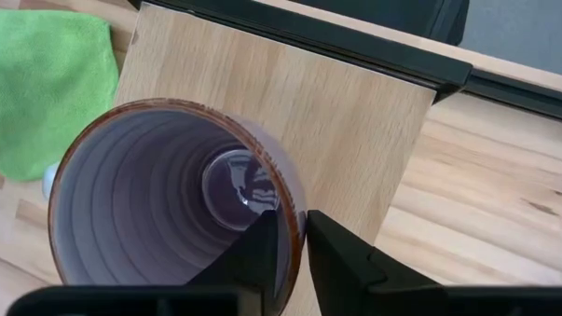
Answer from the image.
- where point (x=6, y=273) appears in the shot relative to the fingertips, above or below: below
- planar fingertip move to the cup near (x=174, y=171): left by 55 mm, then up by 4 mm
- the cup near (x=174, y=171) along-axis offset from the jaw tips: 41 mm
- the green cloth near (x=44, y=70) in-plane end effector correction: left by 289 mm, then up by 41 mm
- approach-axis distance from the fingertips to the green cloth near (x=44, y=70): 297 mm
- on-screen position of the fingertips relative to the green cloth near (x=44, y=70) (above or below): below
